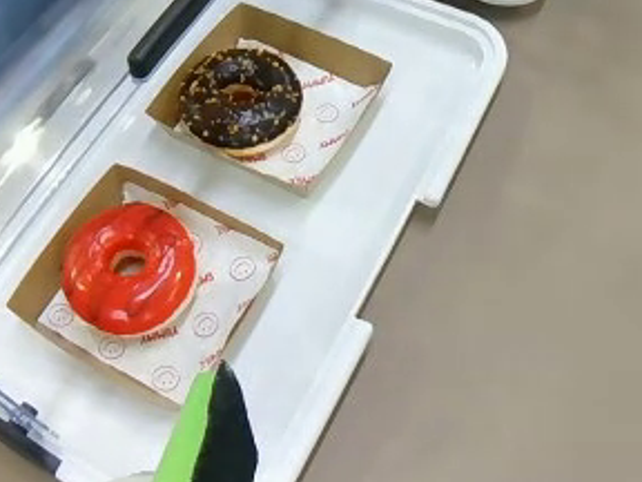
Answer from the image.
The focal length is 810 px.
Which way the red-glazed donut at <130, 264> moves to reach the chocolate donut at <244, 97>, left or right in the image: right.
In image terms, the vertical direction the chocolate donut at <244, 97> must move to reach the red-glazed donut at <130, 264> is down.
